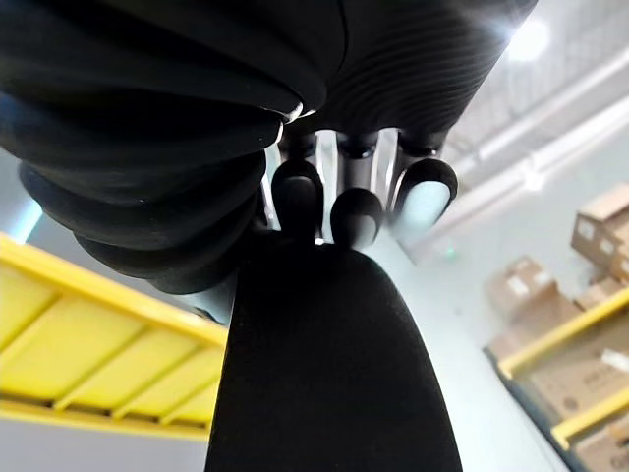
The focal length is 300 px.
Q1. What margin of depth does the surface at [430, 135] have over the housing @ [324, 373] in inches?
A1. 1.3 in.

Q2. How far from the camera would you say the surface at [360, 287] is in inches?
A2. 3.4 in.

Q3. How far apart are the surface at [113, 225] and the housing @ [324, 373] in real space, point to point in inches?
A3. 2.3 in.

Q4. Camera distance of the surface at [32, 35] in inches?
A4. 1.4 in.

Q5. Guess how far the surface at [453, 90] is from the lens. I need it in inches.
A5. 3.1 in.

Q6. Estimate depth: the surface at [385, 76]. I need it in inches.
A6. 2.9 in.

